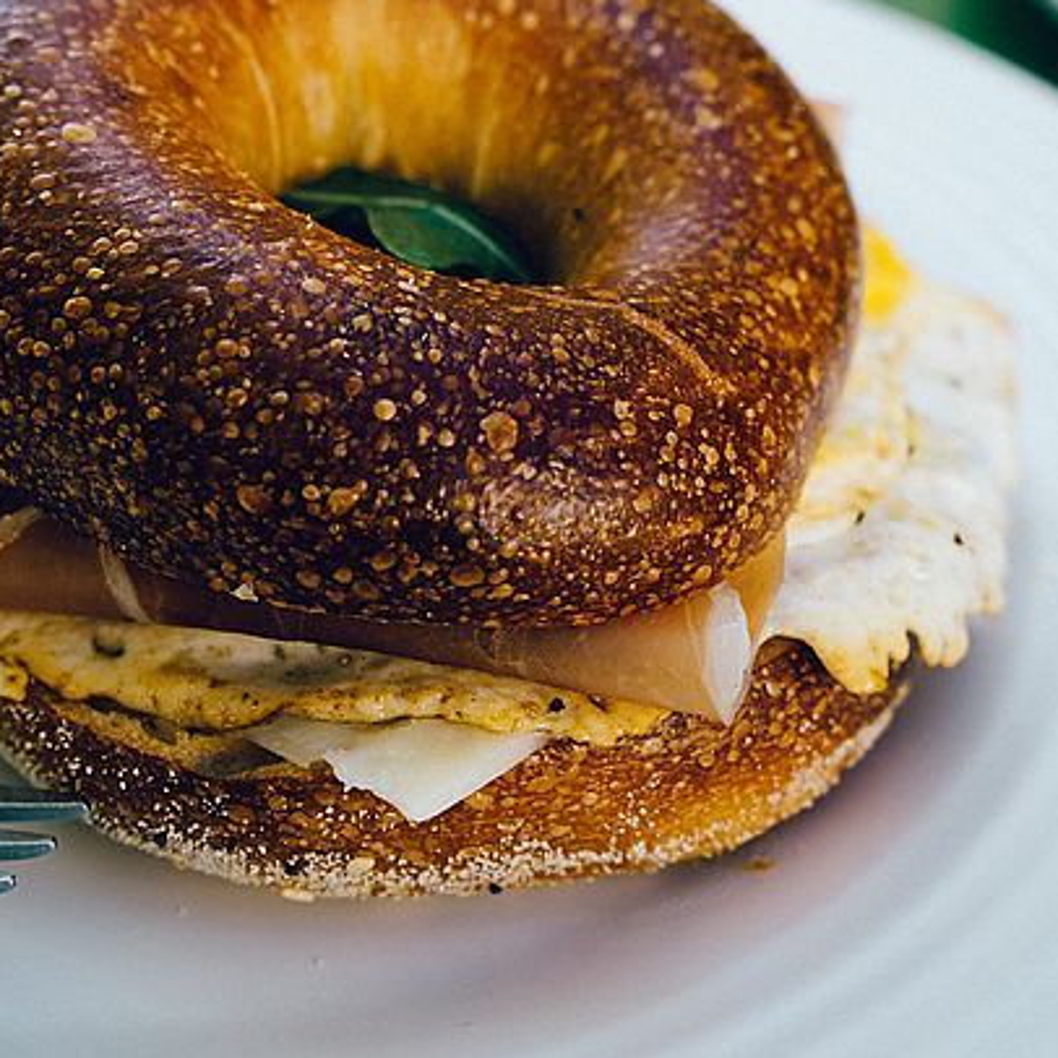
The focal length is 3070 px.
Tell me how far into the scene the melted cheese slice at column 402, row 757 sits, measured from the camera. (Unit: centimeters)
Approximately 30.5 centimeters.
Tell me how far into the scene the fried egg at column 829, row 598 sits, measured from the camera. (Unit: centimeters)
Approximately 31.8 centimeters.
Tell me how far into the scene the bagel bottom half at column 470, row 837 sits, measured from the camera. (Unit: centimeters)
Approximately 31.3 centimeters.
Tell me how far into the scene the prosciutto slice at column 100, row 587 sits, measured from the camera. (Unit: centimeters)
Approximately 31.8 centimeters.
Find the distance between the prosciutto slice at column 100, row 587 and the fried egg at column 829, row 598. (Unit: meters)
Approximately 0.076 meters.
